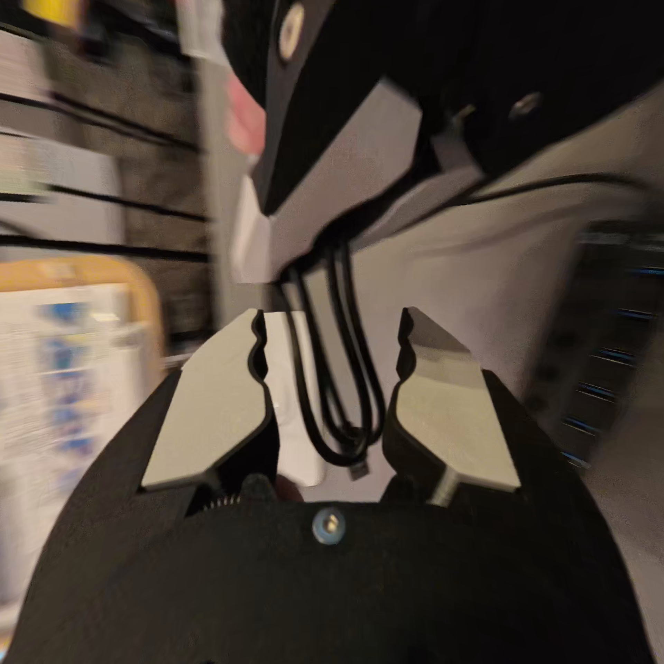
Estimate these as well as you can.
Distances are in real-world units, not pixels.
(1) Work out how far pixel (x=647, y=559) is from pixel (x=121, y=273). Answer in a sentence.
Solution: The estimated distance from pixel (x=121, y=273) to pixel (x=647, y=559) is 42 cm.
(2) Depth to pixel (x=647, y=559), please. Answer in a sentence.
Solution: The distance from the camera to pixel (x=647, y=559) is 17 cm.
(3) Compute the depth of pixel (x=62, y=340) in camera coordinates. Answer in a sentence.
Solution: Pixel (x=62, y=340) lies at roughly 23 cm from the camera.
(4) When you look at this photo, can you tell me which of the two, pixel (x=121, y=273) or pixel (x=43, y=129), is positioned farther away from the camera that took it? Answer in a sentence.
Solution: Seen from the camera, of pixel (x=121, y=273) and pixel (x=43, y=129) the further one is pixel (x=43, y=129).
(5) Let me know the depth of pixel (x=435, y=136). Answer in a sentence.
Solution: In camera coordinates, pixel (x=435, y=136) has a depth of 8 cm.
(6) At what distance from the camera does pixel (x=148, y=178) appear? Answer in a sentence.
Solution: Pixel (x=148, y=178) lies at roughly 290 cm from the camera.
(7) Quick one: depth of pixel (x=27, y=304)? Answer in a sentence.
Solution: Seen from the camera, pixel (x=27, y=304) lies at a depth of 23 cm.
